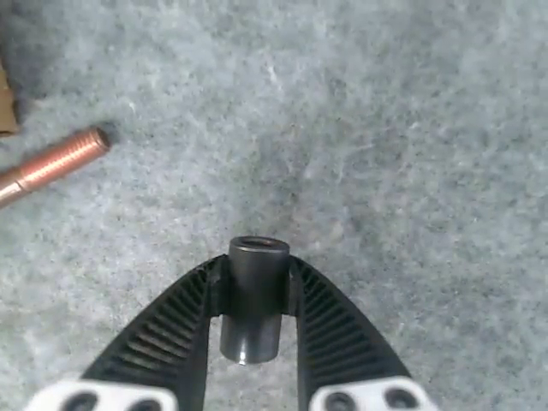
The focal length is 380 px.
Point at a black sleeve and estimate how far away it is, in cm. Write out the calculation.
Pixel: (254, 300)
Edges: (251, 363), (263, 237)
Span in the image = √((263 − 251)² + (363 − 237)²) = 127 px
Physical span ≈ 3.9 cm
Distance = focal length × physical span ÷ span in the image = 380 × 3.9 ÷ 127 = 11.7 cm
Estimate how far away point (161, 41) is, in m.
0.129
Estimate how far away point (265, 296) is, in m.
0.116
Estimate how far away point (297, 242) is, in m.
0.141
